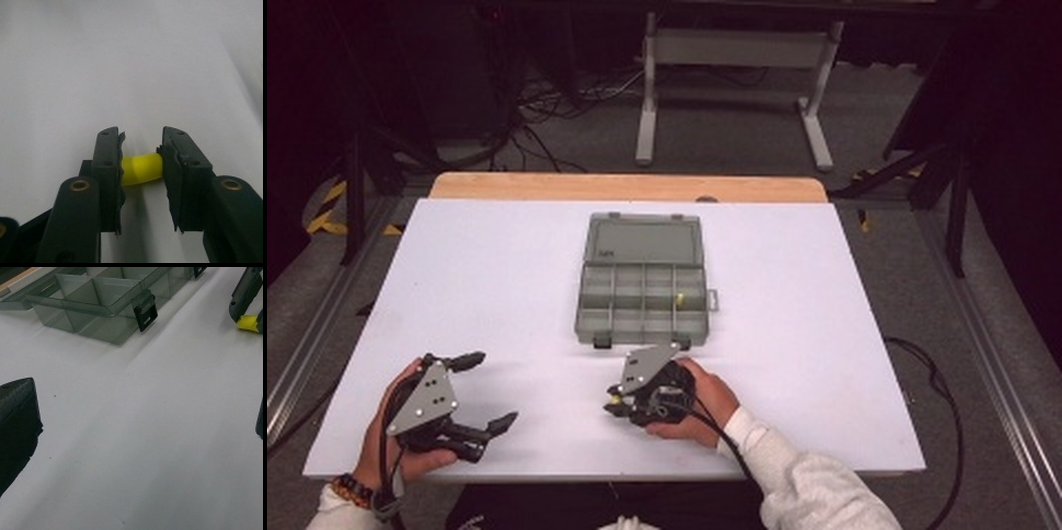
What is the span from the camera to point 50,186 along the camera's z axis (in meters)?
0.10

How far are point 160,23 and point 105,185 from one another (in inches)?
5.27

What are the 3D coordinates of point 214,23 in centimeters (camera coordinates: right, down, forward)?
(5.8, -7.7, 17.1)

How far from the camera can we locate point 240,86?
0.477 ft

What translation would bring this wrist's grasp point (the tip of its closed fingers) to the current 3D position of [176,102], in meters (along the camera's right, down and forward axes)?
(0.021, -0.023, 0.022)

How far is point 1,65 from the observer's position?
5.22 inches

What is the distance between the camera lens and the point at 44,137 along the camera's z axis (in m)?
0.12

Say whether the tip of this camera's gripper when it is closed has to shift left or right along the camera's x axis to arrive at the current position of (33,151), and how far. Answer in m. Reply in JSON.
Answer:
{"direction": "left", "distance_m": 0.050}

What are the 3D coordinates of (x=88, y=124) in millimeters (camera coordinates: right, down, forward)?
(-22, -4, 121)

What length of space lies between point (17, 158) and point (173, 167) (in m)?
0.07

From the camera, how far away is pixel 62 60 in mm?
139

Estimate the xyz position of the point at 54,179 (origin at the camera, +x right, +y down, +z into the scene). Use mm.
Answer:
(-35, 22, 106)

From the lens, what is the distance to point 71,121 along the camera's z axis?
12.1cm

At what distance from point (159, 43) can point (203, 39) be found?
1.22 inches

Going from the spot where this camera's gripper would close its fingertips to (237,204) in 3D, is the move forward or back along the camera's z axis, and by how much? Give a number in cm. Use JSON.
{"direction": "back", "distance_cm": 5.3}

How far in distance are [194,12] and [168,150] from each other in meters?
0.13

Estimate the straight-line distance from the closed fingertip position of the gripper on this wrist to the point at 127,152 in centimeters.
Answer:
0.7

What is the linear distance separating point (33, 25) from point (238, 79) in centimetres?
13.3

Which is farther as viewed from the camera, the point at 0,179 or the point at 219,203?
the point at 0,179

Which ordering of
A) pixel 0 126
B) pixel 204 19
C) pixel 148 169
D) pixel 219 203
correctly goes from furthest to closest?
pixel 204 19, pixel 0 126, pixel 148 169, pixel 219 203

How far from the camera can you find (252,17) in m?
0.18

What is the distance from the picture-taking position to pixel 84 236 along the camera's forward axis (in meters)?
0.05

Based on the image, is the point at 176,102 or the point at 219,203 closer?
the point at 219,203

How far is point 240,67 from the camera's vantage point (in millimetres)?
154

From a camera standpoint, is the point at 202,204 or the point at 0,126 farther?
the point at 0,126

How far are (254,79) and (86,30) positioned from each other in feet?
0.36

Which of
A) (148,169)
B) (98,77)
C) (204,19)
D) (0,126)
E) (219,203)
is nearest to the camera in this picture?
(219,203)
